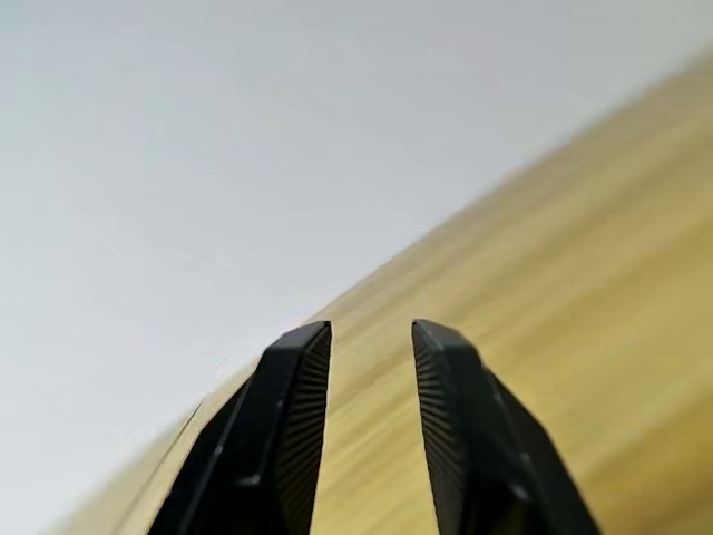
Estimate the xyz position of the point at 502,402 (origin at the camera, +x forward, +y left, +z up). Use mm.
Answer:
(63, -26, -22)

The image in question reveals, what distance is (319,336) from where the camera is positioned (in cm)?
8.2

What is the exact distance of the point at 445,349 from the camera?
0.237 feet

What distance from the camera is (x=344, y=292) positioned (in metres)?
0.538

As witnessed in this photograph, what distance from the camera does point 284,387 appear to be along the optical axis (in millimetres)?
63

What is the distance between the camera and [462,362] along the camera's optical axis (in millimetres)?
69

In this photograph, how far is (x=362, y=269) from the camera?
535 mm

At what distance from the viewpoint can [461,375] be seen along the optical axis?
6.6 cm

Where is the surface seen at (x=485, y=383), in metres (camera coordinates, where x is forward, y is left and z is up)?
(0.065, -0.023, -0.019)

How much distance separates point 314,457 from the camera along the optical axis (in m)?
0.073

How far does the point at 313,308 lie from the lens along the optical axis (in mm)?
538

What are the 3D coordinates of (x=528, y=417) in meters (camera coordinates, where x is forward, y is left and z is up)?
(0.063, -0.031, -0.024)
